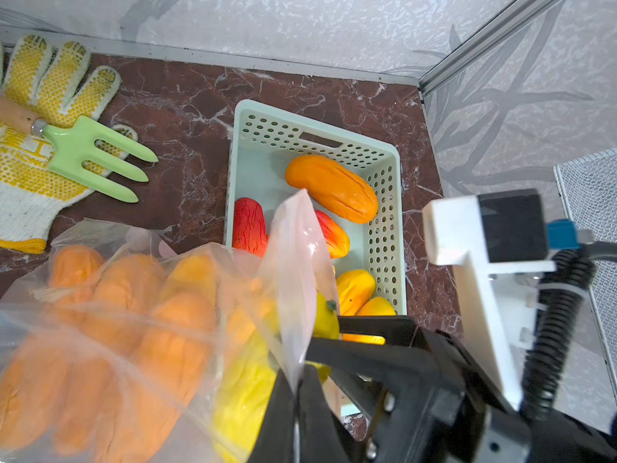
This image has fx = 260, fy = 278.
camera distance: the spot at pixel (x=280, y=151) less than the spot at pixel (x=95, y=157)? True or false?
False
camera distance: the spot at pixel (x=185, y=88) less than the spot at pixel (x=389, y=107)? True or false?
True
camera distance: the spot at pixel (x=590, y=342) less than the spot at pixel (x=323, y=198)? True or false?
False
How far into the scene is the spot at pixel (x=421, y=96), counting from the camera in centimeters? Use a full sentence.
The camera is separated from the spot at pixel (x=421, y=96) by 62.3 cm.
Estimate, in the real 3D scene, the distance from the spot at pixel (x=323, y=198) to the spot at pixel (x=95, y=157). Answer in centimeters. Use a full sentence.
Measured point to point, the spot at pixel (x=323, y=198) and the spot at pixel (x=95, y=157) are 28.7 cm apart.
